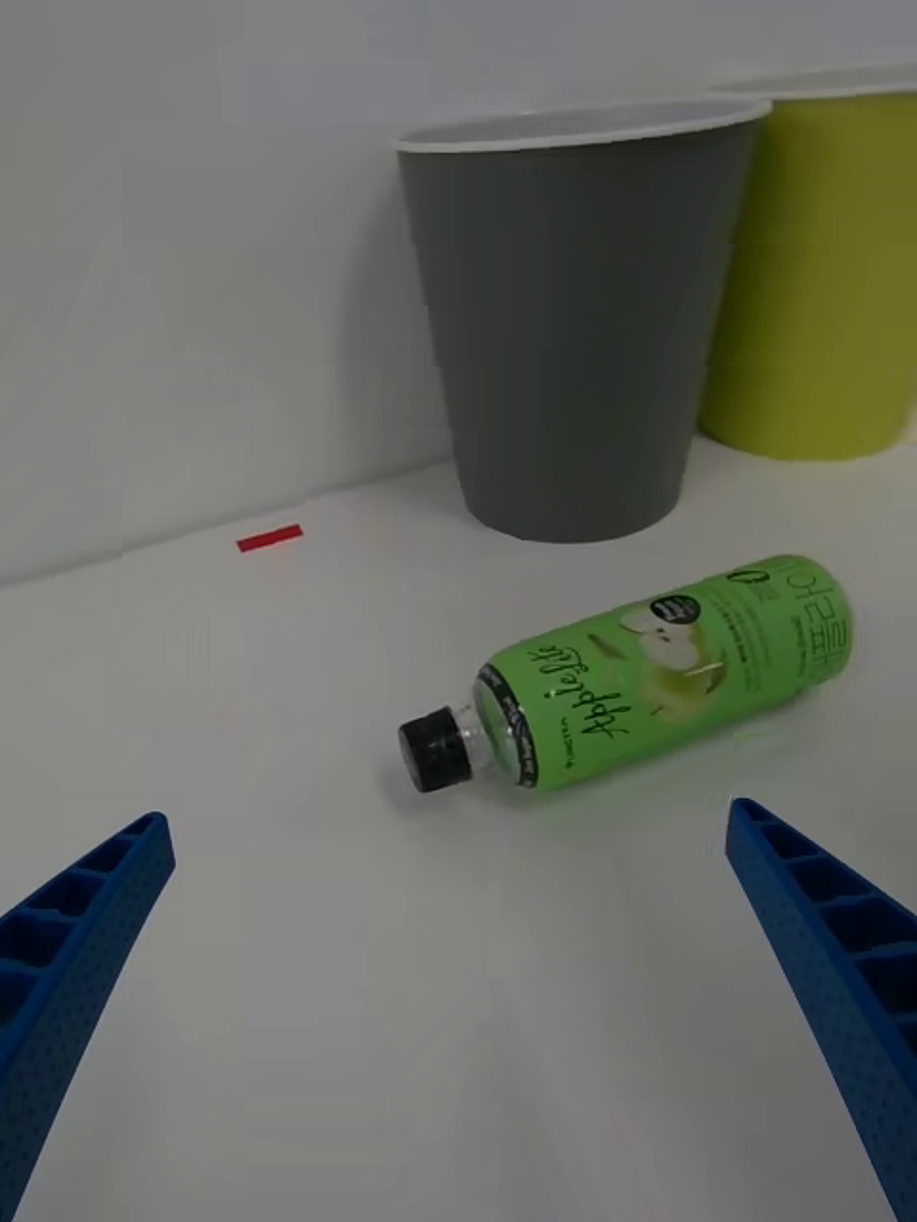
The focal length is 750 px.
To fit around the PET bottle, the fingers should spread 0.064 m.
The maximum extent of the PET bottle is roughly 0.205 m.
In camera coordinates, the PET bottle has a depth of 0.305 m.
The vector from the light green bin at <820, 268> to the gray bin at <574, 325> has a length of 0.183 m.
